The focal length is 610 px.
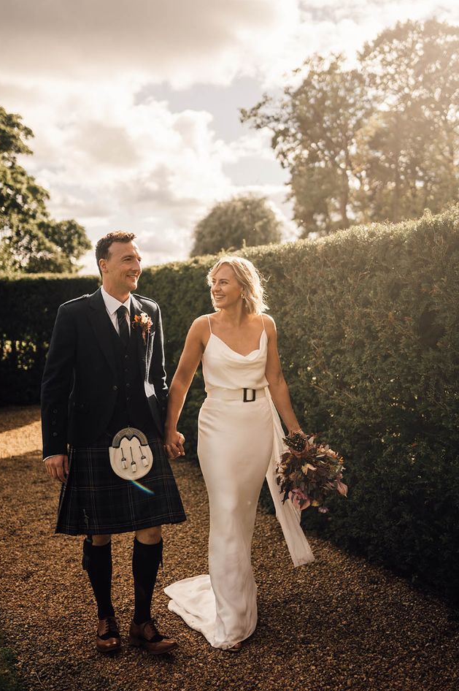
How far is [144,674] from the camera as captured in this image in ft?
11.9

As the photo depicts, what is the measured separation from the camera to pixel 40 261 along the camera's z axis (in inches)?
1537

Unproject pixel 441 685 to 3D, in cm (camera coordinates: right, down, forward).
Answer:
(122, 195, 351)

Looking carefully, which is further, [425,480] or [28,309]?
[28,309]

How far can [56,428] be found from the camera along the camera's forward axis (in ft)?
12.0

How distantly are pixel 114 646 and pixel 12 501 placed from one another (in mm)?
3889

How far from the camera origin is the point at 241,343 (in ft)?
13.9

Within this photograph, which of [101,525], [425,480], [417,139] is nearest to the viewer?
[101,525]

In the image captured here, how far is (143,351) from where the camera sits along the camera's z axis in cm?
391

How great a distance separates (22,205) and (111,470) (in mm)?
36750

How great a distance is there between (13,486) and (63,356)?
4915mm

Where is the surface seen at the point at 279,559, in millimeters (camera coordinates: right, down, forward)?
(448, 1900, 5422)

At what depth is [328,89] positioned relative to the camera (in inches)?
1391

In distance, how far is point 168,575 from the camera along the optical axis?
5157 millimetres

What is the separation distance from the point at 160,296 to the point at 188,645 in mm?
7191

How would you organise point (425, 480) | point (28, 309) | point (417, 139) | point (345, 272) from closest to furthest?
1. point (425, 480)
2. point (345, 272)
3. point (28, 309)
4. point (417, 139)

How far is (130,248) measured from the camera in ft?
12.4

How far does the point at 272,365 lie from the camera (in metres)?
4.36

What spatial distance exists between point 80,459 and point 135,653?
4.25 ft

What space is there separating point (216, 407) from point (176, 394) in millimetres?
294

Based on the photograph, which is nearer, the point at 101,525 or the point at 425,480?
the point at 101,525

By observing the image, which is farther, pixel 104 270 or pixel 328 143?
pixel 328 143

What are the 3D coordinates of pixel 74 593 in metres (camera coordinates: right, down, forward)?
(-1.23, 1.96, 4.82)
